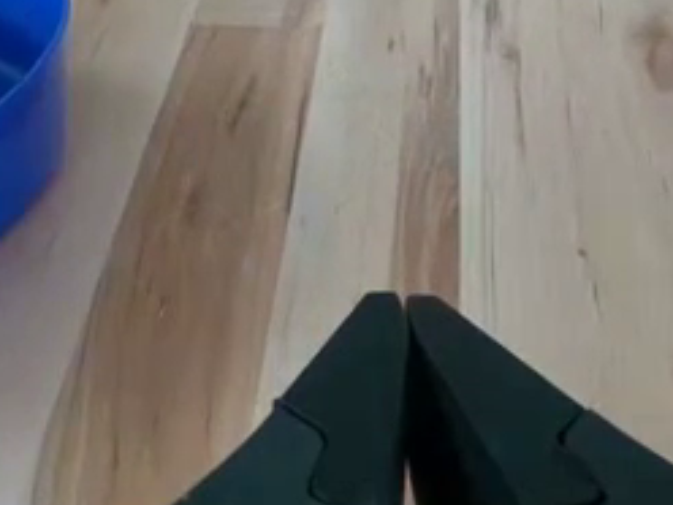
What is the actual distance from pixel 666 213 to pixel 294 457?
180 millimetres

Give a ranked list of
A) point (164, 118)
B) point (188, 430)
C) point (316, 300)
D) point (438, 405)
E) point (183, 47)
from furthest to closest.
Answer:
point (183, 47), point (164, 118), point (316, 300), point (188, 430), point (438, 405)

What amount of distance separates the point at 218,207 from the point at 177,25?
8.2 cm

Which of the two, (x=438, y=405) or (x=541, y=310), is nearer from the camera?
(x=438, y=405)

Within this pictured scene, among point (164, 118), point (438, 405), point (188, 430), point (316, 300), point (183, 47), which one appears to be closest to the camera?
point (438, 405)

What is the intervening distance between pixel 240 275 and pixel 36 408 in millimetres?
54

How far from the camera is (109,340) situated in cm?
20.1

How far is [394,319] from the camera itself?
0.098m

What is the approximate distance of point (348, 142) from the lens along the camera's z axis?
9.49 inches

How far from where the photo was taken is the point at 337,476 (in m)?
0.063

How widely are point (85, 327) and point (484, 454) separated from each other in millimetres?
149

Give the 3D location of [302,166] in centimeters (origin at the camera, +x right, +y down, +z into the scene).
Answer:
(-0.9, -2.3, 23.5)

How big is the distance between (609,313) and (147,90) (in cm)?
14.4

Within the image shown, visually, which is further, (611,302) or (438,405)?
(611,302)

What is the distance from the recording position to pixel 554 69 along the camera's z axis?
0.259 metres

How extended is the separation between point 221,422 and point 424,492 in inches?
4.01

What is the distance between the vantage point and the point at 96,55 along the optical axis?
26.8 cm

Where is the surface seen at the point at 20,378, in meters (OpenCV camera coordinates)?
(-0.069, 0.027, 0.195)

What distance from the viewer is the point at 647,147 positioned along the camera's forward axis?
0.777ft

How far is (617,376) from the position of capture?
0.631 feet

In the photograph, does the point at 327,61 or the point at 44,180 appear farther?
the point at 327,61

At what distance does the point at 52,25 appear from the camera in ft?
0.754

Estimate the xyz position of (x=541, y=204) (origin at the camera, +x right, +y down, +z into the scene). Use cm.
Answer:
(5.2, -1.2, 22.4)
